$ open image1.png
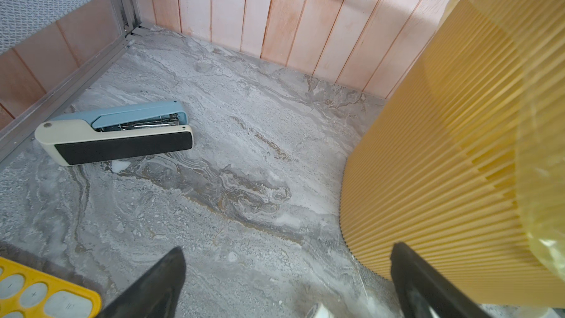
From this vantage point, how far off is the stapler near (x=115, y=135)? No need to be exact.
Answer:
Relative to the camera, the stapler near (x=115, y=135) sits at a depth of 10 inches.
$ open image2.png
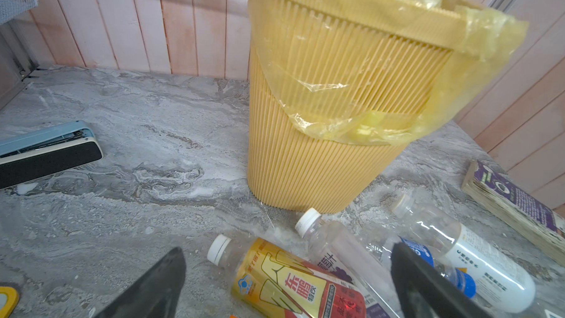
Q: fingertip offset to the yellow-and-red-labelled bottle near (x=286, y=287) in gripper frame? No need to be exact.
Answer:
Reaching the yellow-and-red-labelled bottle near (x=286, y=287) means the fingers travel 0 inches right, 6 inches down and 3 inches forward.
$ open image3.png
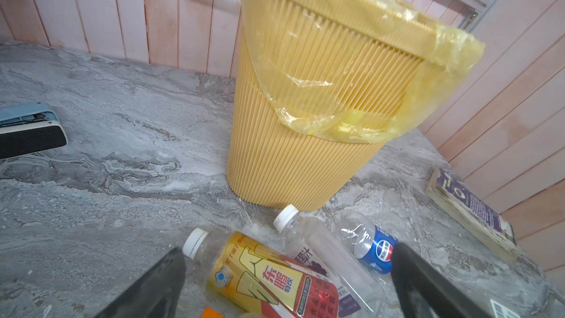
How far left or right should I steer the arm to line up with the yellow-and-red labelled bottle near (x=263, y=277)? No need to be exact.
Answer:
Compared with the fingertips, the yellow-and-red labelled bottle near (x=263, y=277) sits off to the side by 1 inch left.
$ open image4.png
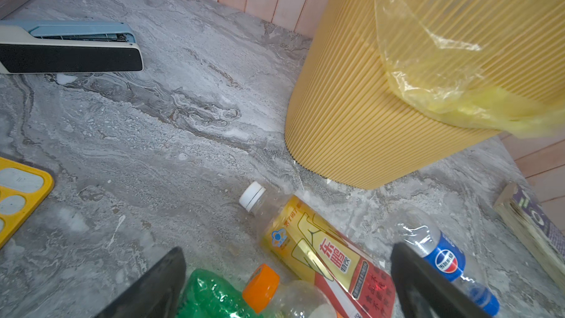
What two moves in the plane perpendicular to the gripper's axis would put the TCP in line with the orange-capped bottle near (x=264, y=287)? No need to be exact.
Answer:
To face the orange-capped bottle near (x=264, y=287) head-on, the hand should translate 1 inch left and 4 inches down.
